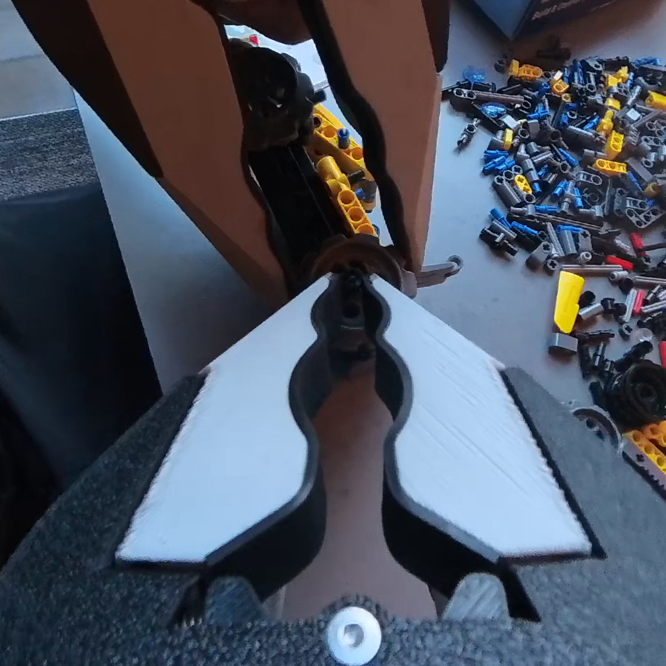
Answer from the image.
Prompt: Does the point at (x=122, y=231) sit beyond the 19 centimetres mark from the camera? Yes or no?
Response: Yes.

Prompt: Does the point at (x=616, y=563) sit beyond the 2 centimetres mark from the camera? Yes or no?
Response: Yes.

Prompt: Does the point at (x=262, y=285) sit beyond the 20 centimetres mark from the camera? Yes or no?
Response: No.

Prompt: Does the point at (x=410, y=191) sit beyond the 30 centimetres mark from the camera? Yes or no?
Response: No.

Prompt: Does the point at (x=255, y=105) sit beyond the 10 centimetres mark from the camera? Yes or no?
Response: Yes.

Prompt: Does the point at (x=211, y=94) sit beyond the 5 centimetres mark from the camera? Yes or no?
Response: Yes.

